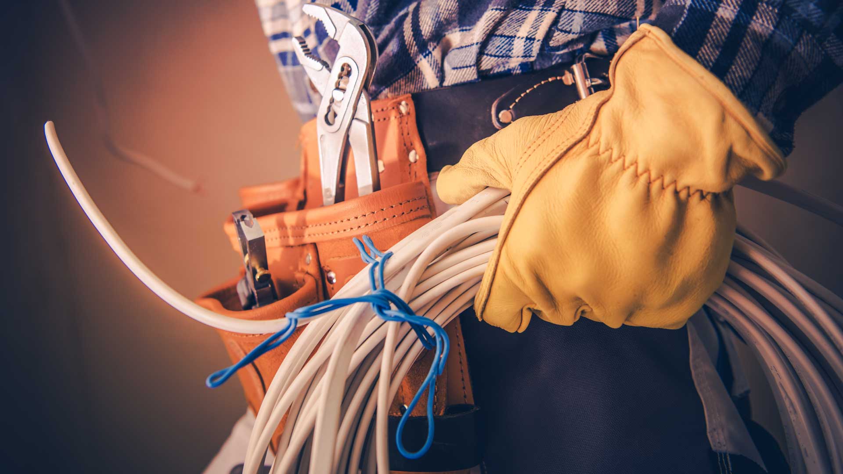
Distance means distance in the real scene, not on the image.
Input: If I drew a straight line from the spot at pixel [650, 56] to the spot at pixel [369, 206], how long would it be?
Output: 21.5 cm
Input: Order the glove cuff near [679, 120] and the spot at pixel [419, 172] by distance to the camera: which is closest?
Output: the glove cuff near [679, 120]
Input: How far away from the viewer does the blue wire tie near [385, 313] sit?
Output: 28.6 cm
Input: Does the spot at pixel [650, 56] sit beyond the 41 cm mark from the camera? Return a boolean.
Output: false
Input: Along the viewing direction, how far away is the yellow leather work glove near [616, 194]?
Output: 27.1 cm
